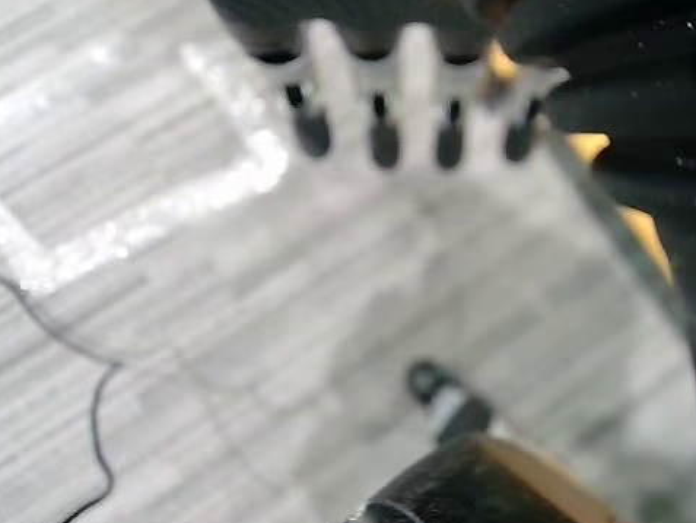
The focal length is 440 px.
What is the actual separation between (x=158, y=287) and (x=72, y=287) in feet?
0.37

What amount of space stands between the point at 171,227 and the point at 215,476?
33.8 cm

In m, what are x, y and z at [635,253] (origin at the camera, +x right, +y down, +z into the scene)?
(0.399, -0.011, 0.569)

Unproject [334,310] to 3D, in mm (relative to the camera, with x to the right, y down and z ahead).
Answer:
(-16, 66, 607)

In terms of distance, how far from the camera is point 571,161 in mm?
597

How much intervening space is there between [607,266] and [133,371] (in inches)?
25.87

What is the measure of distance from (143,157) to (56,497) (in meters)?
0.46

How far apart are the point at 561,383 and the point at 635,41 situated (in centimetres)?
56.0

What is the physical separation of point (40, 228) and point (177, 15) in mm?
366

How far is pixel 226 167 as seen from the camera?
646 millimetres

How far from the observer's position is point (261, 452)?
1.947 ft

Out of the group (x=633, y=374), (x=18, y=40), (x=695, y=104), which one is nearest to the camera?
(x=695, y=104)

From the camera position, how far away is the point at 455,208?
0.61 meters

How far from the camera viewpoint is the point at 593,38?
94mm

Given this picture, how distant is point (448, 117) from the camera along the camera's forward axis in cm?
12.8

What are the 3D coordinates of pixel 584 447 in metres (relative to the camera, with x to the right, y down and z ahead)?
(0.308, 0.242, 0.545)

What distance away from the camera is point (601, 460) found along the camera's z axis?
539 mm

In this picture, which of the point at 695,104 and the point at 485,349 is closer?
the point at 695,104

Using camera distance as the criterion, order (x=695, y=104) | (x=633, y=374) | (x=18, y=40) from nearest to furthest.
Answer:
(x=695, y=104), (x=633, y=374), (x=18, y=40)

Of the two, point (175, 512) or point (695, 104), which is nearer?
point (695, 104)

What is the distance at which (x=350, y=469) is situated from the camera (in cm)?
57.7

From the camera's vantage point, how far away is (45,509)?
0.61 meters
